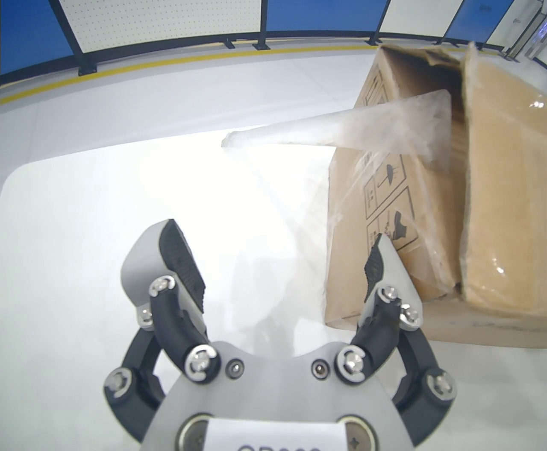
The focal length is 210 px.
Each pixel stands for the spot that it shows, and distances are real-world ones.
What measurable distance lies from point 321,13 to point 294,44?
367 mm

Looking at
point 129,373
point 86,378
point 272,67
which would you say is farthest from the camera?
point 272,67

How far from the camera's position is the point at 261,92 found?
151.4 cm

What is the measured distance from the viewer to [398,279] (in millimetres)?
92

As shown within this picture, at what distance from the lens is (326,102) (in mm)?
1550

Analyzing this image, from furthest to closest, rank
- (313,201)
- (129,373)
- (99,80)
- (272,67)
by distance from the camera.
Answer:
(272,67) > (99,80) > (313,201) > (129,373)

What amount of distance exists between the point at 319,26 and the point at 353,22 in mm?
436

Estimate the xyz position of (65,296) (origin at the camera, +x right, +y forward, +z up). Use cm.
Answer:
(-22.2, 19.7, -7.4)

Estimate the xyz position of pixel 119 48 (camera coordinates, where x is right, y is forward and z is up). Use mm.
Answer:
(-1242, 1449, 1364)

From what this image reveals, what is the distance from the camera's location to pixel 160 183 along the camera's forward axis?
27.3 centimetres

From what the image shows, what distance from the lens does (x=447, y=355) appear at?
20.6 cm

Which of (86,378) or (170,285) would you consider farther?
(86,378)

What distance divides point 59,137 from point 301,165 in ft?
5.16

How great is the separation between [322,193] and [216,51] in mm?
2182

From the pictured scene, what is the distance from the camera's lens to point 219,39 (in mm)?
1701

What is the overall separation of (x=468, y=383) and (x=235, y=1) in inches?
96.32

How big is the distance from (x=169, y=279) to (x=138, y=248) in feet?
0.07

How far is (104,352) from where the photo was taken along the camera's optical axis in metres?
0.18

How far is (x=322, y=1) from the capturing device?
1774 millimetres

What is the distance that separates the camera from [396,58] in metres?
0.17

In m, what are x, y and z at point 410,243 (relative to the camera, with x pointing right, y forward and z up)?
(0.065, 0.101, -0.009)

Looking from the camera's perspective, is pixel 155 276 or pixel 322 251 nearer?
pixel 155 276

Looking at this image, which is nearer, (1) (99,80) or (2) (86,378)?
(2) (86,378)
